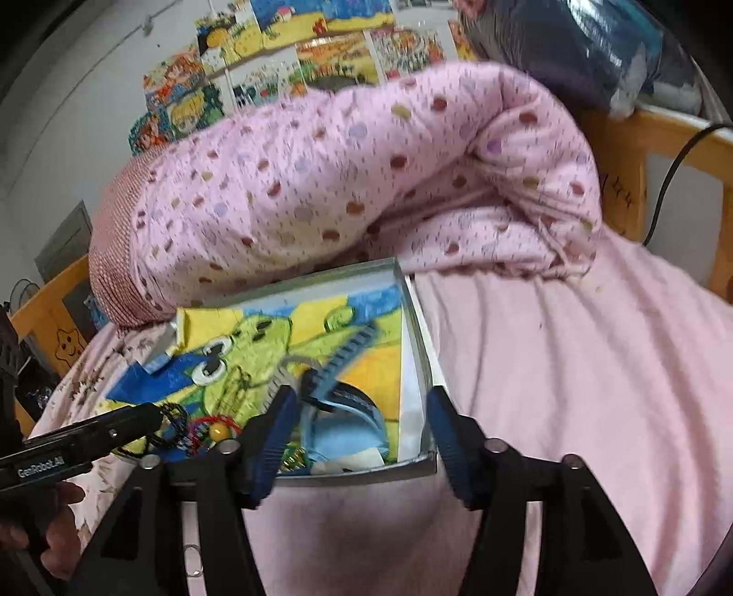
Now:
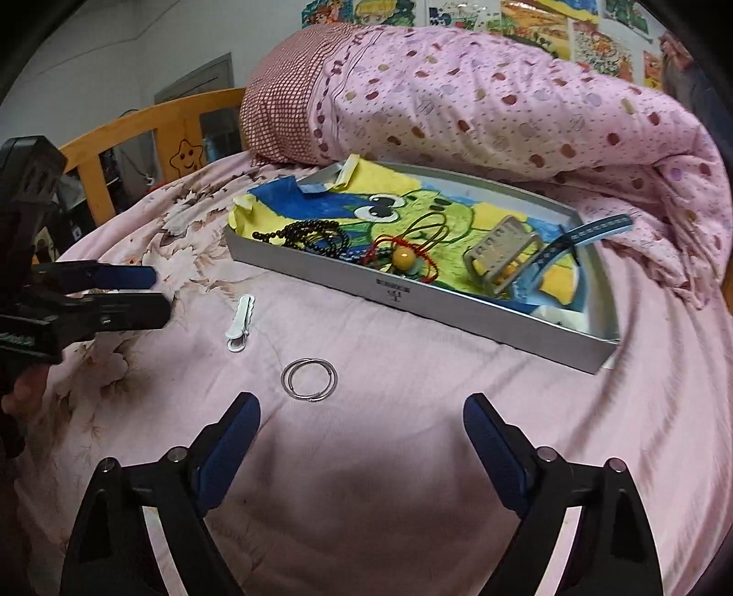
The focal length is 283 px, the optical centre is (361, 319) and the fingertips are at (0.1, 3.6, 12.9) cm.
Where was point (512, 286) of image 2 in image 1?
[299, 442]
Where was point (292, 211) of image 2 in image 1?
[147, 395]
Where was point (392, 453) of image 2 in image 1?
out of view
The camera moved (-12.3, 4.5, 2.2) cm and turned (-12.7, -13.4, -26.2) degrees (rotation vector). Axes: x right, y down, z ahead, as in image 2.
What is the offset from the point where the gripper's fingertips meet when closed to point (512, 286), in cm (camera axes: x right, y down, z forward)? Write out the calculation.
In image 1: (299, 442)
Lens distortion: too large to triangulate
Estimated depth: about 17.6 cm
Right of the camera: about 10.5 cm
Down from the camera: about -2.3 cm
From the fingertips = (right, down, depth) - fingertips = (10.5, -2.3, 17.6) - (0.1, 3.6, 12.9) = (10.4, -5.9, 4.7) cm
Between the fingers? no
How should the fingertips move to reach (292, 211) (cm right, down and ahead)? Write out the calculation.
In image 1: (147, 395)
Lens distortion: too large to triangulate
Estimated depth: about 31.5 cm
Right of the camera: about -8.3 cm
Down from the camera: about -13.0 cm
From the fingertips = (right, down, depth) - fingertips = (-8.3, -13.0, 31.5) - (0.1, 3.6, 12.9) = (-8.4, -16.6, 18.6) cm
Between the fingers? no
